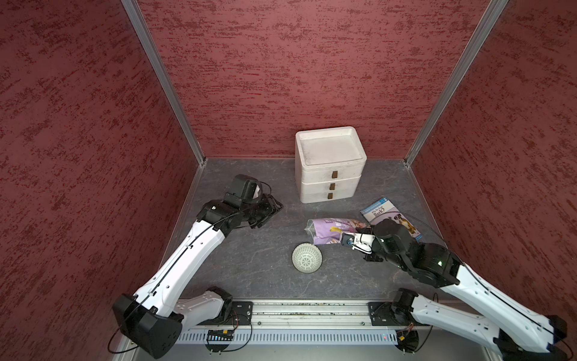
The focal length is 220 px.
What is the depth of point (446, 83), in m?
0.926
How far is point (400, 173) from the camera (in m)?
1.185
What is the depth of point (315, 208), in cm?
102.4
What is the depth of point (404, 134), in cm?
114.2
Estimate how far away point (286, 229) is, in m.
0.961
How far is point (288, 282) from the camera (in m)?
0.822
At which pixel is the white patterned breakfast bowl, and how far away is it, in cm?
(306, 257), 87.0 cm
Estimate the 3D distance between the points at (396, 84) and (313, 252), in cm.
78.5
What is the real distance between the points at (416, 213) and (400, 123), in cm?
44.4
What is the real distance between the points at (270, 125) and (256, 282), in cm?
71.4
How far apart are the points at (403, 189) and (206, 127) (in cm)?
105.4
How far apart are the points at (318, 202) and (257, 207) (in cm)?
46.7
